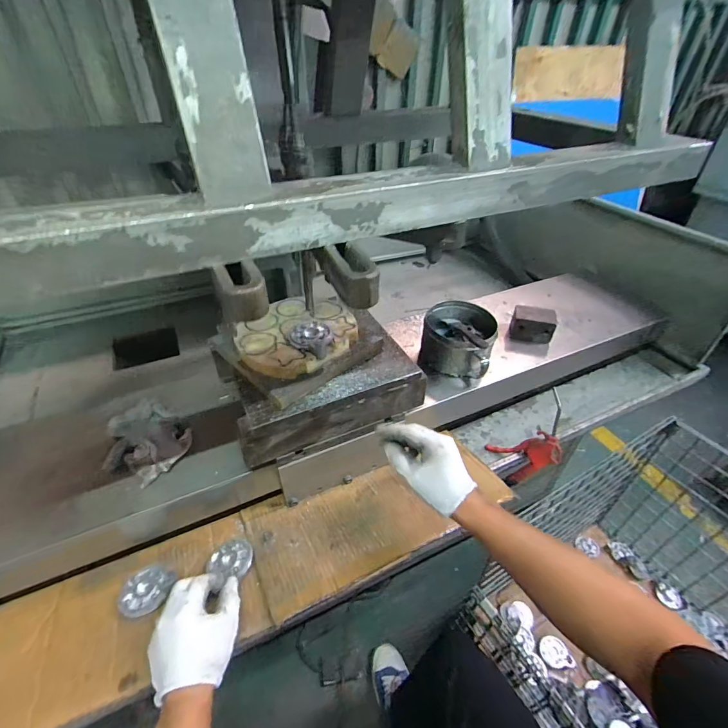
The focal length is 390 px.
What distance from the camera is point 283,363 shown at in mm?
515

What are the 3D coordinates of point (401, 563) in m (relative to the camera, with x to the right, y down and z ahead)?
(0.052, 0.276, 0.535)

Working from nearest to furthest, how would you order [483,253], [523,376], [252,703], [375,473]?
[375,473] < [523,376] < [252,703] < [483,253]

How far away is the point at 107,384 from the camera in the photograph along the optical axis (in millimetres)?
886

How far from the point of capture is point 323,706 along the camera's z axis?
1.034 meters

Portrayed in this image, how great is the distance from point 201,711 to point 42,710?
181 mm

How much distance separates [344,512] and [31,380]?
78.6 cm

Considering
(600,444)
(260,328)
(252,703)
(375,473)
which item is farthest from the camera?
(600,444)

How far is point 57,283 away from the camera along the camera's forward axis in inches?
9.89

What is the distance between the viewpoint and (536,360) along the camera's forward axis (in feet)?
2.590

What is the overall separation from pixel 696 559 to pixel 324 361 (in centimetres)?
125.6

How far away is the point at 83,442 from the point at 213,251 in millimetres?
530

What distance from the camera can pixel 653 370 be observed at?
0.940 meters

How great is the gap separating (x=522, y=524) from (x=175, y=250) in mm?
441

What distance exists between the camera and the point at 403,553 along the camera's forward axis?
0.549m

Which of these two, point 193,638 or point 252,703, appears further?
point 252,703

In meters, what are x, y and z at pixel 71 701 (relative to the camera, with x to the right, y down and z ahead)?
(-0.316, 0.365, 0.417)

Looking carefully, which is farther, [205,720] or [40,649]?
[40,649]

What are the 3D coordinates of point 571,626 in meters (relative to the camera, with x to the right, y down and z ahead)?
(0.215, 0.272, 0.401)

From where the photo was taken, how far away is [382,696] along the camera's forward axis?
0.986 metres

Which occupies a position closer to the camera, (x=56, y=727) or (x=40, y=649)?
(x=56, y=727)

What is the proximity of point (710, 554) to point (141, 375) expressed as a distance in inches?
61.72

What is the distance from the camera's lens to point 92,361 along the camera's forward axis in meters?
0.929
